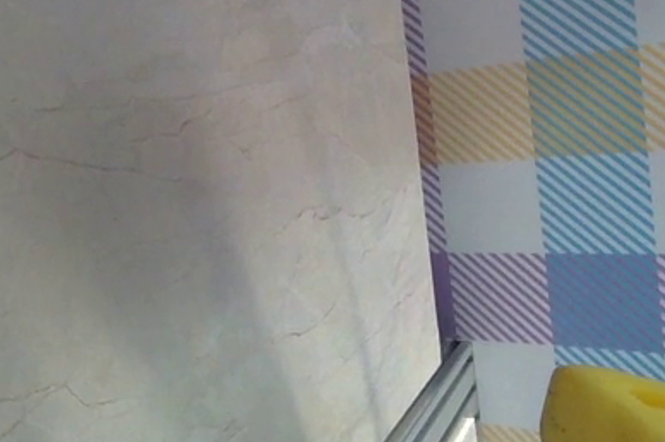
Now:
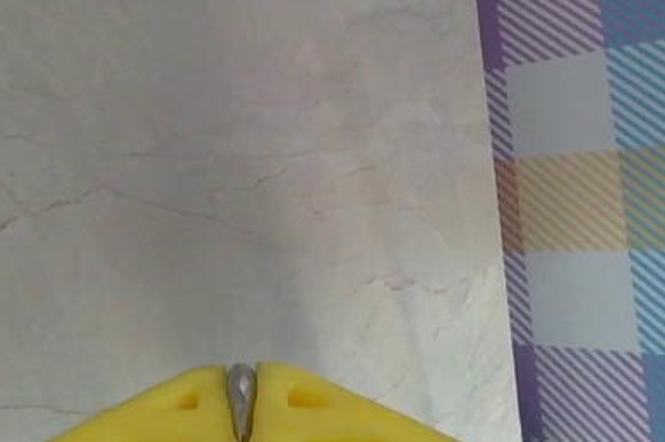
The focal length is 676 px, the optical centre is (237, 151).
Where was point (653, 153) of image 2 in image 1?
[559, 63]
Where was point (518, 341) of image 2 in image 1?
[434, 251]
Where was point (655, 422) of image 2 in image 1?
[556, 314]
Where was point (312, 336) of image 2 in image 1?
[247, 278]
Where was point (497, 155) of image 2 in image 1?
[413, 71]
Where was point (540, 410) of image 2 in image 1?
[454, 312]
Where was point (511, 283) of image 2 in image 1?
[427, 197]
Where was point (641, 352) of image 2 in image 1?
[545, 252]
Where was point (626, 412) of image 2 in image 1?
[531, 307]
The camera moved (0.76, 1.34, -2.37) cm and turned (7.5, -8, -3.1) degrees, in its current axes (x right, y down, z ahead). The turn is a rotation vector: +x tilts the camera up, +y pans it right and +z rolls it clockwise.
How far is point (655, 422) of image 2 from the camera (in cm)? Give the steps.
In image 1: (556, 314)
Lens distortion: too large to triangulate
Depth ~ 56.3 cm
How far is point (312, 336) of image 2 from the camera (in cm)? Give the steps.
In image 1: (247, 278)
Lens distortion: small
Without the rotation = (247, 278) rotated by (-7.5, 8, 3.1) degrees = (335, 378)
Parallax in y = 378 - 336 = 42 px
Pixels from centre = 378 - 151 = 227 px
Depth = (focal length * move down - pixels from centre * move ahead) / parallax = (676 * 1.34 - 227 * (-2.37)) / 42 = (905.84 - (-537.99)) / 42 = 1443.83 / 42 = 34.4 cm
